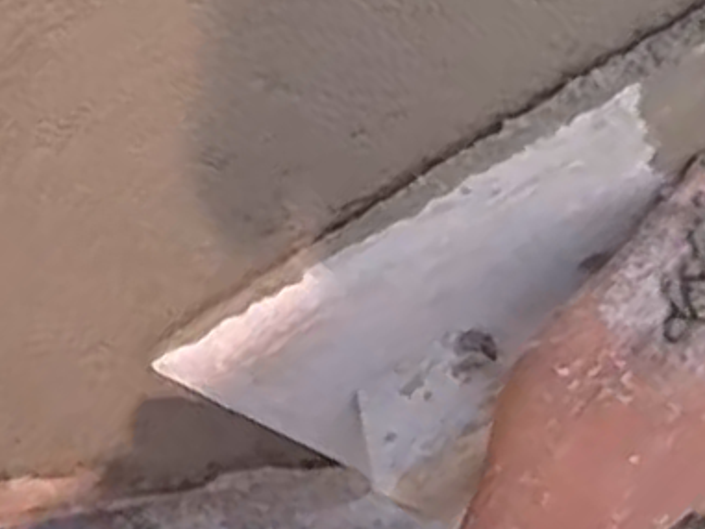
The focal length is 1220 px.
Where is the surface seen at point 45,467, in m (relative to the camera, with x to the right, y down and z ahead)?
(-0.129, 0.085, 0.535)

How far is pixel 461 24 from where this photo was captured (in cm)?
35.0

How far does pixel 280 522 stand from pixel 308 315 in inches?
11.56

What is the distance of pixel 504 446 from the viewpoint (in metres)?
0.369

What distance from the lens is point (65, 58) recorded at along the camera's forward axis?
0.347 m

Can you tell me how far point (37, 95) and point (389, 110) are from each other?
0.103 metres

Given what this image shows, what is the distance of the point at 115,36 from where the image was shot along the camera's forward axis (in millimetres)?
342

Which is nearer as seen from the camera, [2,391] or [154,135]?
[154,135]

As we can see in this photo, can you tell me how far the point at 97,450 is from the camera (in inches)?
20.82

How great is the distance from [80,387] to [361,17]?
213mm

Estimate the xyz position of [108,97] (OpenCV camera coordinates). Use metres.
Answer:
(-0.071, -0.049, 0.361)

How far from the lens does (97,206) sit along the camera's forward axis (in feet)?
1.312

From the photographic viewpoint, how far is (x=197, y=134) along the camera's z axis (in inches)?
14.79

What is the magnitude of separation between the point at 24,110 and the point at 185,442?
21.6 cm

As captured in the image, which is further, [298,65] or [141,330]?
[141,330]

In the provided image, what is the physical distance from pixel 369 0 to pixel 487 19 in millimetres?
36

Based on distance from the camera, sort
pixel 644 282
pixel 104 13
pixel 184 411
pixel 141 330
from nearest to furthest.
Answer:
pixel 104 13 < pixel 644 282 < pixel 141 330 < pixel 184 411

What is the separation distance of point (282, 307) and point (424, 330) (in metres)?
0.054

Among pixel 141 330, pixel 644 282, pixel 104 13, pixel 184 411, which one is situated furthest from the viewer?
pixel 184 411

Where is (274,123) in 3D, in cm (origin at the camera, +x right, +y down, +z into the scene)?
(-2.4, -4.4, 37.5)

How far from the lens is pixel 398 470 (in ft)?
1.437

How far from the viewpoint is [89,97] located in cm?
36.0

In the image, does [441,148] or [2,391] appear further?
[2,391]
